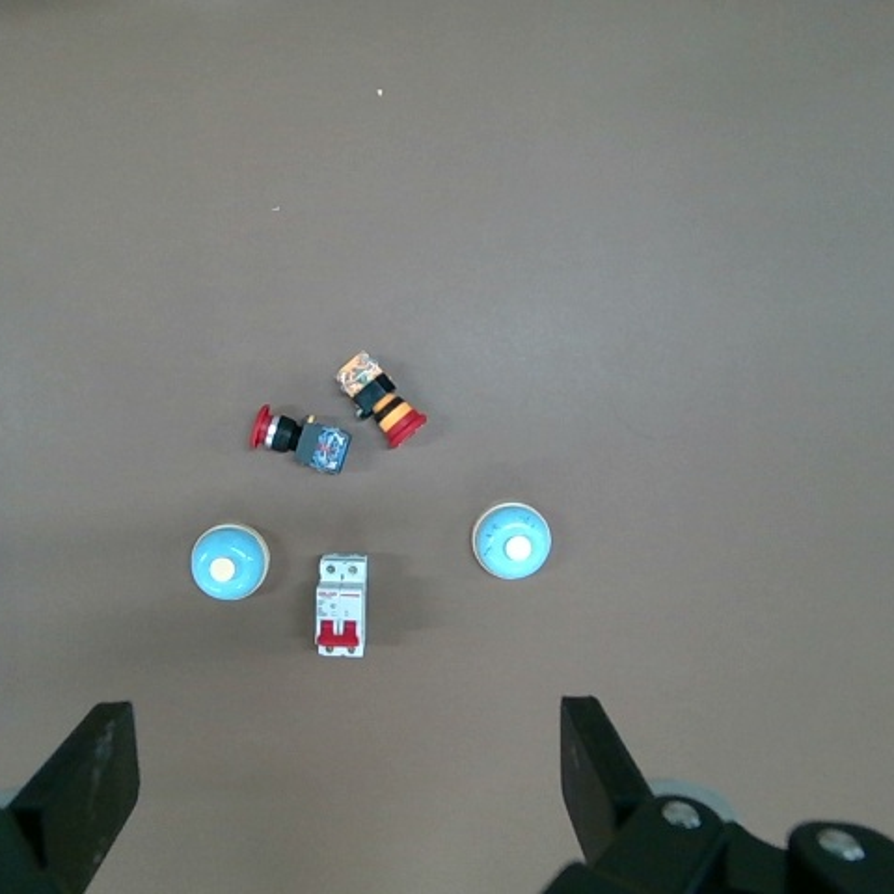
After a 7 inches push forward along its pointing axis, is the end effector still shy of the white circuit breaker? Reply YES or NO. -> YES
How far should the hand move laterally to line up with the white circuit breaker? -> 1.0 inches left
